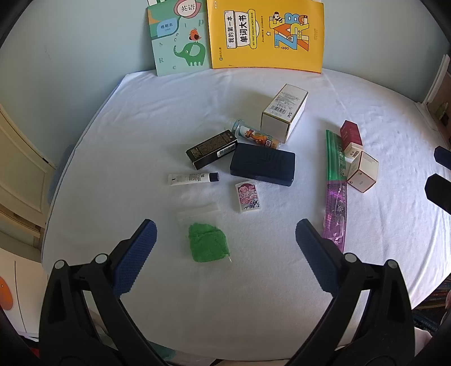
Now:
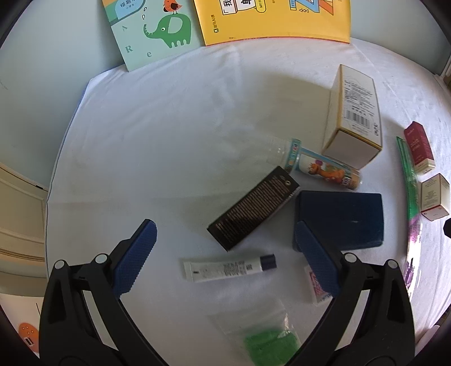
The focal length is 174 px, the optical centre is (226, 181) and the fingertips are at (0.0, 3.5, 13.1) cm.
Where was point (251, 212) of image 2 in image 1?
[209, 146]
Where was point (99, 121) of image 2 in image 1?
[133, 103]
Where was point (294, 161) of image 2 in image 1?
[236, 128]
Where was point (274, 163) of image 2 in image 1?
[226, 129]
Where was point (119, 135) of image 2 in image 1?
[146, 114]
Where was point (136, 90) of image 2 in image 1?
[162, 89]
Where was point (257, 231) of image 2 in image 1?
[212, 163]
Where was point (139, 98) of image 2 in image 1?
[164, 95]
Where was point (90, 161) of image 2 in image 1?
[122, 125]
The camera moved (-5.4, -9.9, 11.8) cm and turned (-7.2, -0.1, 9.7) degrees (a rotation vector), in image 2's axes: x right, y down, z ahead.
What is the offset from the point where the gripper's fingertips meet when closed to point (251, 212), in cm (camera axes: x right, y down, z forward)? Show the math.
Same point in image 1: (209, 146)
Lens distortion: small
Corrected for the turn = (209, 146) rotated by (7.2, 0.1, -9.7) degrees = (201, 126)
Parallax in y = 126 − 212 = -86 px
Pixels from centre = 126 − 181 = -55 px
Depth = (focal length × move down − pixels from centre × move ahead) ÷ parallax = (174 × (-9.9) − (-55) × 11.8) ÷ (-86) = (-1722.6 − (-649)) ÷ (-86) = -1073.6 ÷ (-86) = 12.5 cm
Right of the camera = (x − centre x) × depth ÷ focal length = (251 − 226) × 12.5 ÷ 174 = 1.8 cm
Down from the camera = (y − centre y) × depth ÷ focal length = (212 − 181) × 12.5 ÷ 174 = 2.2 cm
Offset = (right, down, depth) − fingertips = (1.8, 2.2, 12.5) − (0.0, 3.5, 13.1) = (1.8, -1.3, -0.6) cm
Between the fingers? maybe
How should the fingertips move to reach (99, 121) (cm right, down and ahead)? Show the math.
Same point in image 1: (133, 103)
Lens distortion: too large to triangulate
Depth by eye ≈ 21.3 cm
Right of the camera ≈ -20.6 cm
Down from the camera ≈ -9.7 cm
Offset = (right, down, depth) − fingertips = (-20.6, -9.7, 21.3) − (0.0, 3.5, 13.1) = (-20.6, -13.2, 8.2) cm
Between the fingers? no
